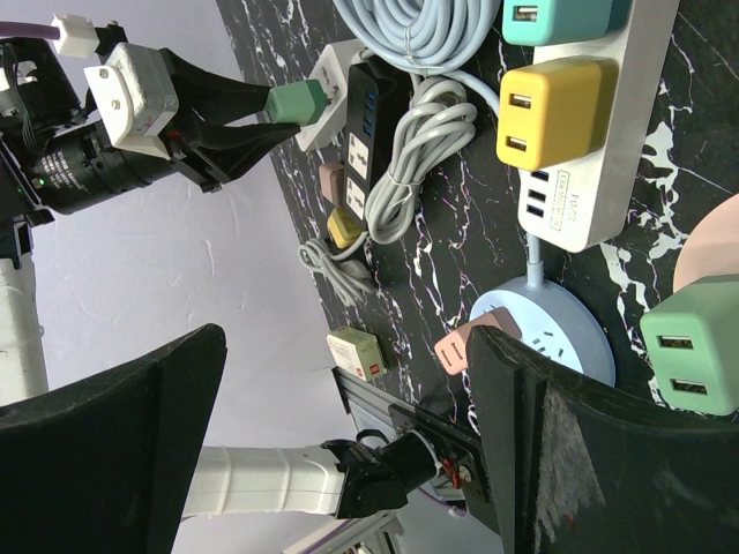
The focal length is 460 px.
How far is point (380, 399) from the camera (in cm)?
70.4
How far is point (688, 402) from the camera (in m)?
0.17
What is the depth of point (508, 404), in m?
0.11
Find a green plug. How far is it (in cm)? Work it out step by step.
Position in the image: (296, 103)
Edges: (265, 111), (327, 98)
Size in pixels = sqrt((327 - 265)^2 + (111 - 98)^2) = 63 px
Actual size ≈ 5.5 cm
Depth = focal length * actual size / size in pixels = 460 * 5.5 / 63 = 40.2 cm
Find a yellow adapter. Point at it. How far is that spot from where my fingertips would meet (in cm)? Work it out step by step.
Where the fingertips would meet: pixel (345, 332), depth ≈ 14.9 cm
Yellow adapter: pixel (555, 100), depth ≈ 18.0 cm
Ahead = object depth - fingertip depth = 18.0 - 14.9 = 3.1 cm
Right of the fingertips ≈ 8.2 cm
Down from the fingertips ≈ -8.9 cm
Distance = sqrt(ahead^2 + right^2 + down^2) = sqrt(3.1^2 + 8.2^2 + (-8.9)^2) = 12.5 cm
